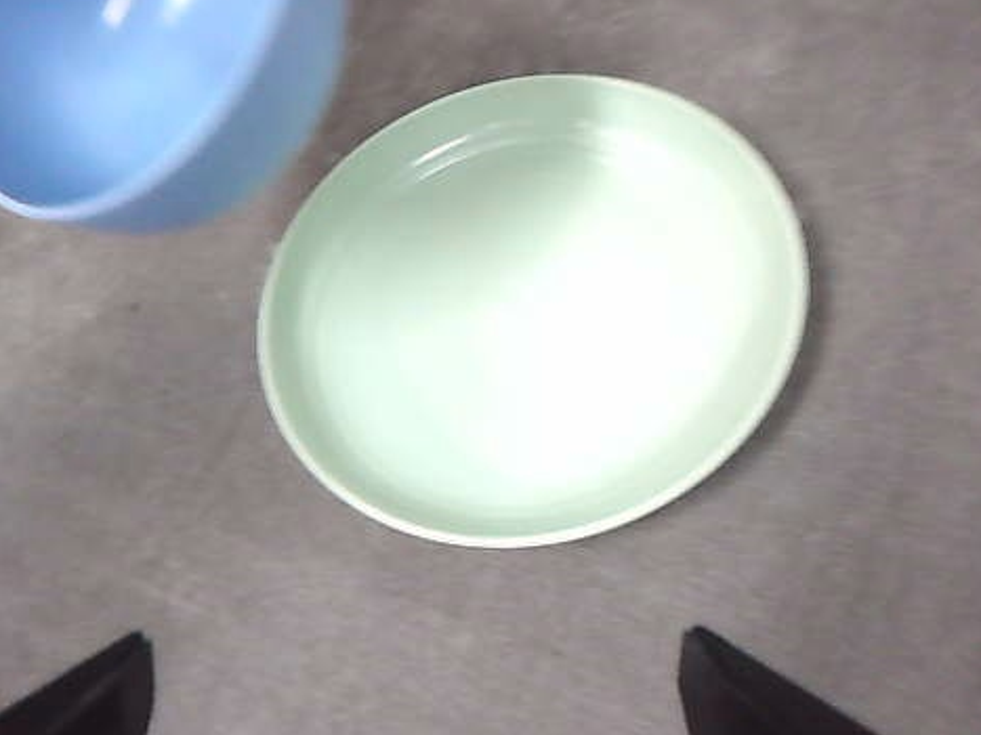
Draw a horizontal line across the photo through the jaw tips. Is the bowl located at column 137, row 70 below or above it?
above
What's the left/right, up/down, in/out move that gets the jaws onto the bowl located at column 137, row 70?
9.9 cm left, 7.0 cm up, 25.6 cm forward
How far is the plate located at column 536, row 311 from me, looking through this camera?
36.7 cm
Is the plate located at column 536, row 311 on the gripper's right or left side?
right
